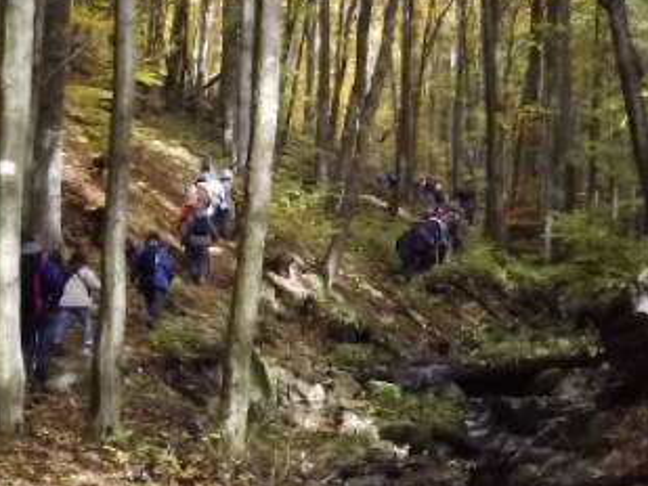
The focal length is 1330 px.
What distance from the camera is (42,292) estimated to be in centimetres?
1448

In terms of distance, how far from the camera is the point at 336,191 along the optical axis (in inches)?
1280

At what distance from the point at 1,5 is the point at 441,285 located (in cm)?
1781

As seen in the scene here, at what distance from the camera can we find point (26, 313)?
47.4ft

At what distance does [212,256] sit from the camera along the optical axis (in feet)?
75.0

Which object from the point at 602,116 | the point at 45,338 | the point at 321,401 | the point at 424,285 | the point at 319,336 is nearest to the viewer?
the point at 45,338

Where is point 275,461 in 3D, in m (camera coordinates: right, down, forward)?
(-0.49, 2.22, 13.34)

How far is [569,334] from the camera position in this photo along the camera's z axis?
25.0 metres

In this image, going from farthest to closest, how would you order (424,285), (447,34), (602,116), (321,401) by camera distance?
(447,34)
(602,116)
(424,285)
(321,401)

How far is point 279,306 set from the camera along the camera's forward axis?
2154 cm

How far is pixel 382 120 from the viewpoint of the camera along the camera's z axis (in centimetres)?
6323

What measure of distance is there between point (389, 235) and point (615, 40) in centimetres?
1193

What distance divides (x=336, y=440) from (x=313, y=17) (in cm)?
2727

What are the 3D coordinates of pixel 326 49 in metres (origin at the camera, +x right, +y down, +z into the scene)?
(0.03, -4.53, 31.53)

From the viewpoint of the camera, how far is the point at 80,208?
812 inches

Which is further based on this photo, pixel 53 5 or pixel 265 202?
pixel 53 5

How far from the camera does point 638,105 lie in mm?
19066

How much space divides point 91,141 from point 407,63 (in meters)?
8.36

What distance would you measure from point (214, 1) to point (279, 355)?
33.3 m

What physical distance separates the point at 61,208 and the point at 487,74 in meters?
10.8

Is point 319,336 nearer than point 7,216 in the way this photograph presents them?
No

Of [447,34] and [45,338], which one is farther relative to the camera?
[447,34]

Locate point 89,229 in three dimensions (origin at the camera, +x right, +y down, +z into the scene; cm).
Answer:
(-360, -21, 2020)
